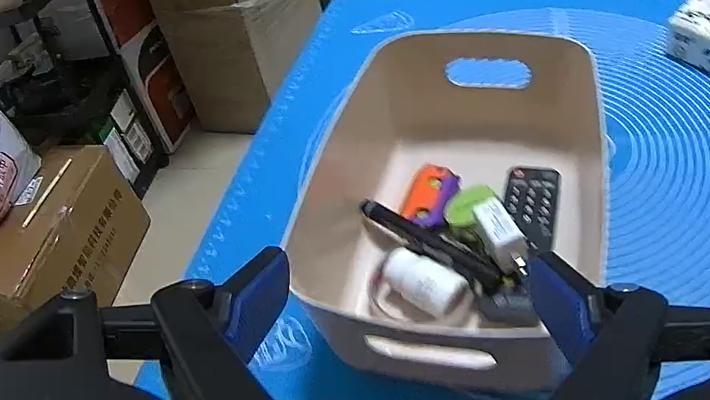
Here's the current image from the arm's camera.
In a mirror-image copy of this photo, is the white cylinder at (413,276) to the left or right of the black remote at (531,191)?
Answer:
right
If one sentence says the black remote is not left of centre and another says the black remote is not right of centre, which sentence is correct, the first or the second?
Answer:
the first
